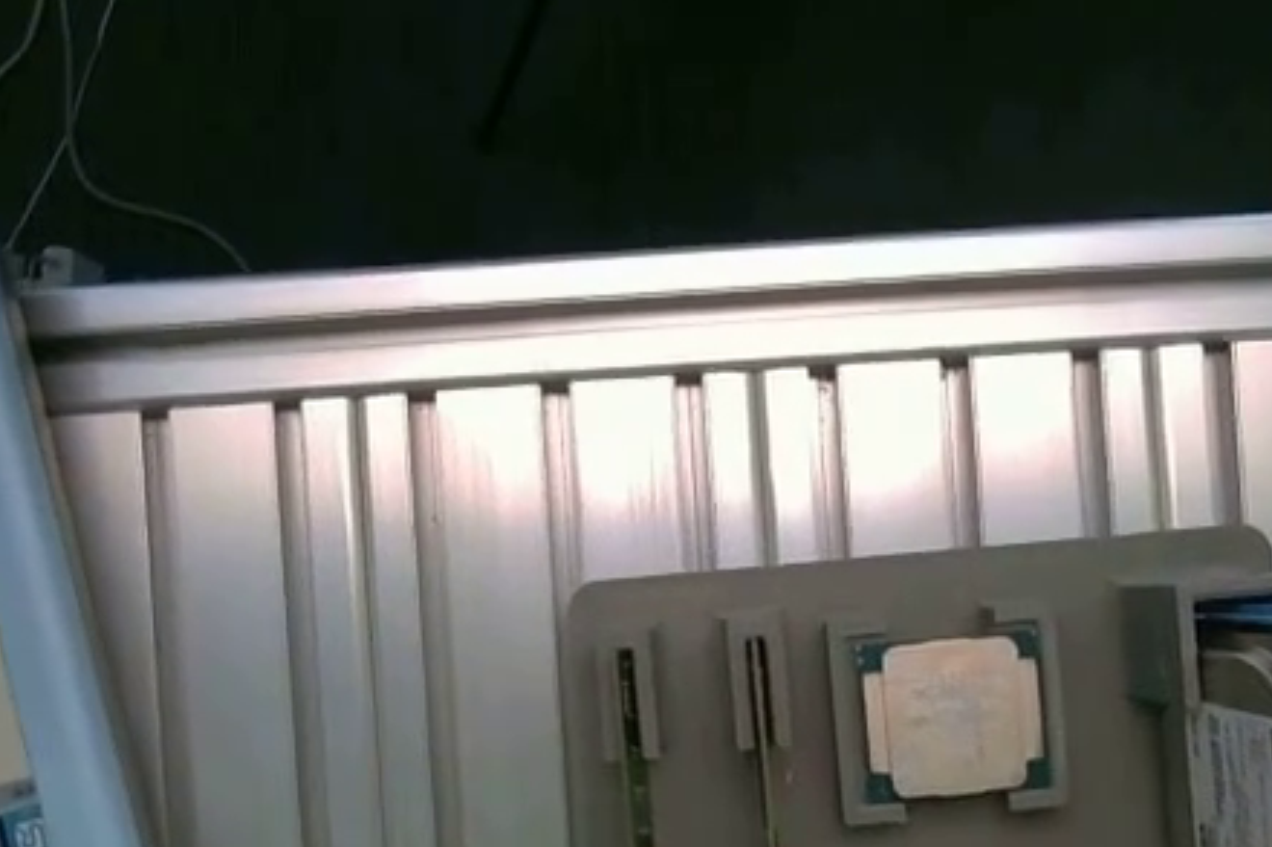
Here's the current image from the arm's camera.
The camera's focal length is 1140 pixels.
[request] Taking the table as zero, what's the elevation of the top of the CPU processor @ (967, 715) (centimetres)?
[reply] It reaches 2.2 centimeters.
